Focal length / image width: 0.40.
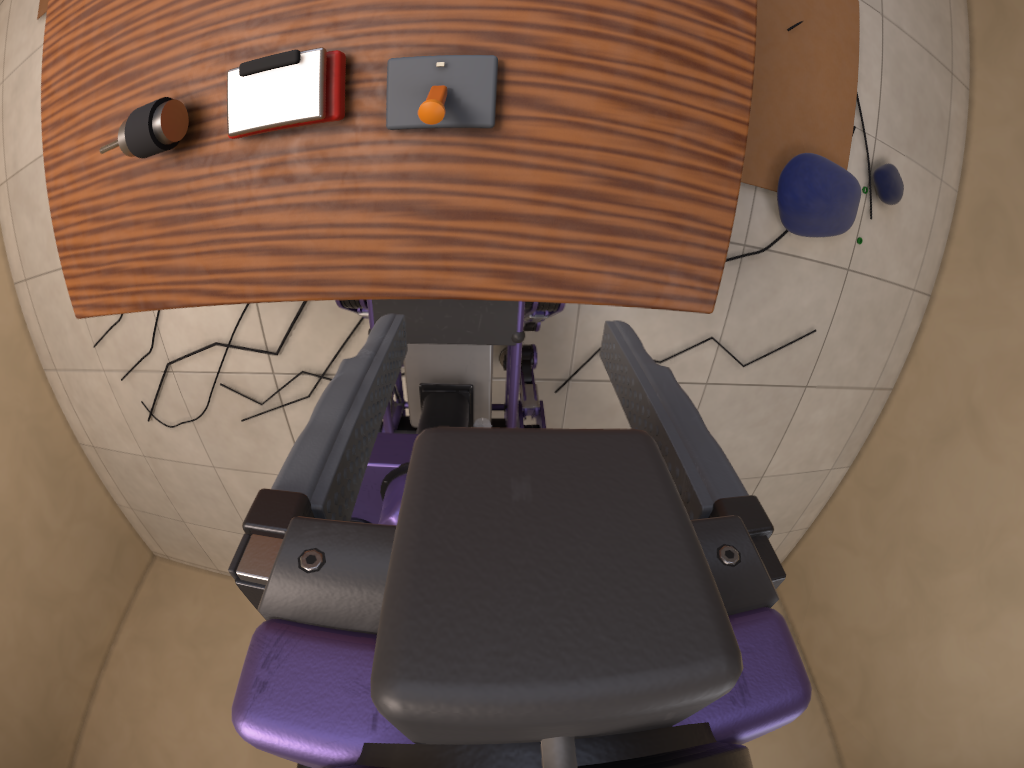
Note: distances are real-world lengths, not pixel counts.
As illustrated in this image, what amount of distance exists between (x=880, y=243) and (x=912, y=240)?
0.273m

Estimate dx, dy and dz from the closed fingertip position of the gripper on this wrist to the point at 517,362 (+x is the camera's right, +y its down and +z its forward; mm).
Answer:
(15, -26, 718)

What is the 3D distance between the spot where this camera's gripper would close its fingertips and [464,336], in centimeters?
69.0

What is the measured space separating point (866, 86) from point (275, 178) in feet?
6.496

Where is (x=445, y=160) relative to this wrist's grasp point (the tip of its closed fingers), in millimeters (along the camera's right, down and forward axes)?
(-85, -275, 319)

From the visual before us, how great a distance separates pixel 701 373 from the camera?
157.7 centimetres

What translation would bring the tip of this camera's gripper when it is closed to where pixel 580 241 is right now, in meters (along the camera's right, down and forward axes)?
(0.099, -0.181, 0.387)

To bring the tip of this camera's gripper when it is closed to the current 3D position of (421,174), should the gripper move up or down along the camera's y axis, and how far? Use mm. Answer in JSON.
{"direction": "up", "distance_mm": 260}

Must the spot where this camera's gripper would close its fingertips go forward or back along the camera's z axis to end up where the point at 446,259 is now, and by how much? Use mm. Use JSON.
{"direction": "forward", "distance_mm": 395}

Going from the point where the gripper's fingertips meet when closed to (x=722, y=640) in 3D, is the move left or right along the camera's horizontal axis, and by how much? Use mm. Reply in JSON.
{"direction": "right", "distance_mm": 21}

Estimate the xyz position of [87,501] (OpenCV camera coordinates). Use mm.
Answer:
(-3016, 835, 1729)

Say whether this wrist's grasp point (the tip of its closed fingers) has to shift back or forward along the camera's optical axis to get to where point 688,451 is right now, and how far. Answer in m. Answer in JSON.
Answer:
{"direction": "back", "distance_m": 0.070}

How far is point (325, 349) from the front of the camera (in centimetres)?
145.9

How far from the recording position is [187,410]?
159.0cm

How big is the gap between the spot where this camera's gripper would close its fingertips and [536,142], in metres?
0.431

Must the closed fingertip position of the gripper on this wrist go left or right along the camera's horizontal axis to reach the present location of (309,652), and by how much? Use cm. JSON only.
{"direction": "left", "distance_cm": 2.4}

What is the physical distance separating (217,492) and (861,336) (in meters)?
3.525

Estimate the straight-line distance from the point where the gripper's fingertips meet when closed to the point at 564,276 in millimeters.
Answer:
444

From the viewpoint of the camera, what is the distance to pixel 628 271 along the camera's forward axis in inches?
22.84

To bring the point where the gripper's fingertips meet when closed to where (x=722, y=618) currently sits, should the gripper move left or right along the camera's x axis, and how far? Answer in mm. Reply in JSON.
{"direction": "right", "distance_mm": 21}
